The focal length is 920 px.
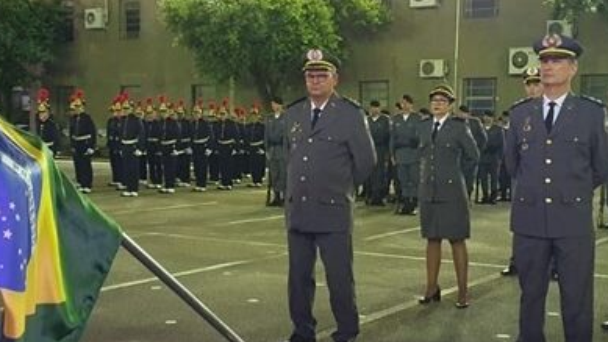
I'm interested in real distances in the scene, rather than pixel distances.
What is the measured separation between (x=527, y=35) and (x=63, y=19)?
21071 mm

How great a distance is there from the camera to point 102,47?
133ft

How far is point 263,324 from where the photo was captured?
24.2 feet

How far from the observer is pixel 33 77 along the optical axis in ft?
135

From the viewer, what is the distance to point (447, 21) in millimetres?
31720

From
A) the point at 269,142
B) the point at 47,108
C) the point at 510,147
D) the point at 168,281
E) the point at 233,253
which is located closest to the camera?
the point at 168,281

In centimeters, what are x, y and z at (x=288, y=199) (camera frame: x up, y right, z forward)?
(-21, -11, 677)

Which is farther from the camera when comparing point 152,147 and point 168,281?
point 152,147

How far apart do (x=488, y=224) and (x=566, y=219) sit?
9.58 meters

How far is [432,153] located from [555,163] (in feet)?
9.72

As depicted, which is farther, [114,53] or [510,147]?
[114,53]

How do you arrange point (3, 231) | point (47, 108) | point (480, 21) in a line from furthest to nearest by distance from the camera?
point (480, 21), point (47, 108), point (3, 231)

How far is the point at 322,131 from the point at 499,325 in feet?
7.35

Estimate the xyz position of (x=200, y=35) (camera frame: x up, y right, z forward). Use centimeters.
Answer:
(472, -358, 3204)

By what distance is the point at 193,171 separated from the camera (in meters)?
23.5

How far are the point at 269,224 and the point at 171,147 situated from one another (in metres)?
7.44

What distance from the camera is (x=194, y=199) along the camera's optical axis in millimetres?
19606

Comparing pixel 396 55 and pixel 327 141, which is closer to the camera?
pixel 327 141

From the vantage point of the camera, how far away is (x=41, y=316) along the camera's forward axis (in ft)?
7.44

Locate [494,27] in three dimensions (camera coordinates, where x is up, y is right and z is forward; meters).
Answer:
(4.80, 6.36, 30.80)

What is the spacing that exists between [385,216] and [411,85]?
1706cm

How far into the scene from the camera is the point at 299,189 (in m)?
6.67

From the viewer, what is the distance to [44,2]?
134 ft
